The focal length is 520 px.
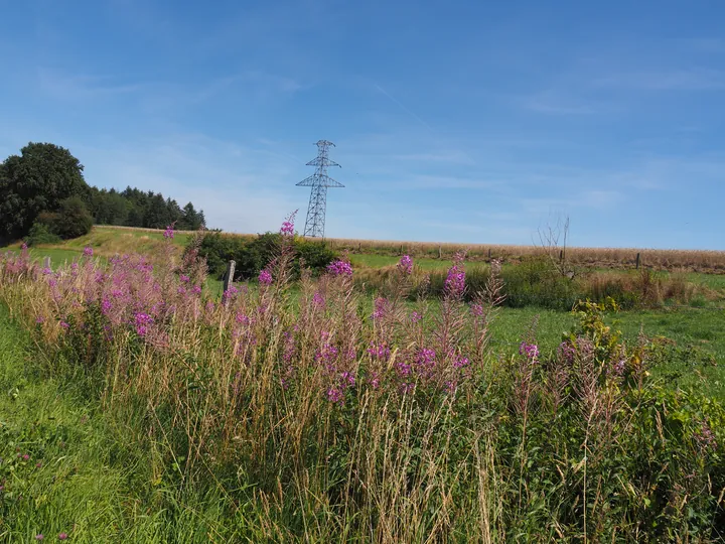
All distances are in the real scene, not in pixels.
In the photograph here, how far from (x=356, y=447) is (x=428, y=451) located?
1.34ft

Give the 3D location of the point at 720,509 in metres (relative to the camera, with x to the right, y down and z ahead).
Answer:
(1.76, 1.16, 2.55)

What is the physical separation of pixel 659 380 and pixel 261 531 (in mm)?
3139

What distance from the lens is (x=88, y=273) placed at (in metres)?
7.76

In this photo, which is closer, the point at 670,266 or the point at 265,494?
the point at 265,494

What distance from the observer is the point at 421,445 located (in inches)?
100.0

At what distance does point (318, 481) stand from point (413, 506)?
0.52 metres

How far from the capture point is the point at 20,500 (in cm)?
247

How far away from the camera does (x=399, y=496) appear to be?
2.28 metres

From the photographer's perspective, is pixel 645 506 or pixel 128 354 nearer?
pixel 645 506

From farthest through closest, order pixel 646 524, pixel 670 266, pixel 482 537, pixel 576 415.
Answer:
pixel 670 266 → pixel 576 415 → pixel 646 524 → pixel 482 537

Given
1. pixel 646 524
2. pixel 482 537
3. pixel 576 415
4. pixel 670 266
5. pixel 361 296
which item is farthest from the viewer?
pixel 670 266

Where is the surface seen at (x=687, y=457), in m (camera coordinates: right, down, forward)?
(1.57, 0.90, 2.52)

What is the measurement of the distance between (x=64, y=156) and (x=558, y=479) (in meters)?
66.0

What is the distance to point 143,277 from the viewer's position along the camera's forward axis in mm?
6219

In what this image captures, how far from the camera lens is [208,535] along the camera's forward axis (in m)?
2.46

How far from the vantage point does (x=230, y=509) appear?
2.73 m

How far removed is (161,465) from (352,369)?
132cm

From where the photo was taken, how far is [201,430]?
3.09 metres

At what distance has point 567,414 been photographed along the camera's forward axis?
289 cm

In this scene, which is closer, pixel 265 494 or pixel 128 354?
pixel 265 494

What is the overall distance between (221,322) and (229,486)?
1.69m

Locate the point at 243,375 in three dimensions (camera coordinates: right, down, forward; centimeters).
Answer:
(-81, 70, 351)
